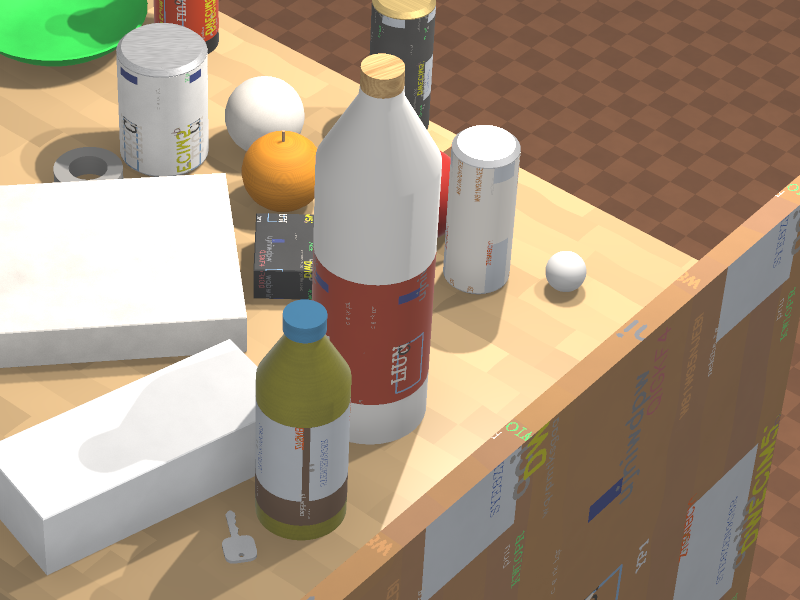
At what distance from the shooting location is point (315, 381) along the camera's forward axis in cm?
169.2

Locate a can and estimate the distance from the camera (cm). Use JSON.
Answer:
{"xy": [163, 99], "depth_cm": 202.9}

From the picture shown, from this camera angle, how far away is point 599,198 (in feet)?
11.431

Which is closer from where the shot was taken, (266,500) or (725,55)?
(266,500)

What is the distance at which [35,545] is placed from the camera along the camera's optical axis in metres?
1.739

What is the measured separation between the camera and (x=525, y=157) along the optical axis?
3.548 m

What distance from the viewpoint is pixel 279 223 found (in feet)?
6.559

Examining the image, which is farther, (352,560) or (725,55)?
(725,55)

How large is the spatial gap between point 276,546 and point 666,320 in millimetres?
321

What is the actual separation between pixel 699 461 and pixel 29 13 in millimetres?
741

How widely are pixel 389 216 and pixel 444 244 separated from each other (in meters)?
0.323

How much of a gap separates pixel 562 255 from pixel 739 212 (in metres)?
1.535

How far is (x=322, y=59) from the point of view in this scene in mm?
3708

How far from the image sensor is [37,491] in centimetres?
172.6

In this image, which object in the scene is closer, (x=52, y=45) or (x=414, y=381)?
(x=414, y=381)

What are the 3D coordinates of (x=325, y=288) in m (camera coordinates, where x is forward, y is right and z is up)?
(1.777, -0.053, 0.008)

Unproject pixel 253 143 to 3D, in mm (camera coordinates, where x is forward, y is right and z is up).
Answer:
(2041, -119, 127)

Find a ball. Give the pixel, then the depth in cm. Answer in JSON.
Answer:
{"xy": [565, 271], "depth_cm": 197.4}

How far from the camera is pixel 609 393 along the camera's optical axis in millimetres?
1766
